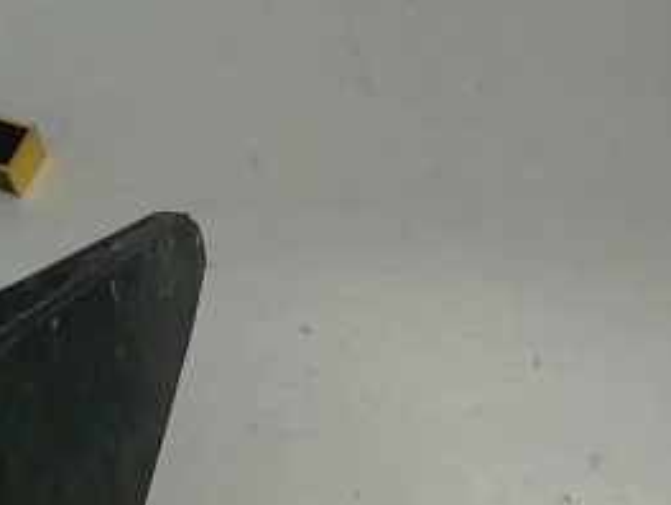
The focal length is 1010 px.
Q: Distance of point (292, 468) relative to point (575, 228)? (in inches)
A: 6
Q: How far does point (465, 34) lie from the point of view of this shot? (in inches)
A: 19
Q: Is point (432, 36) in excess of 9 inches from the lens?
A: Yes
Q: Point (292, 468) is how far from the camera? (in inches)
A: 15
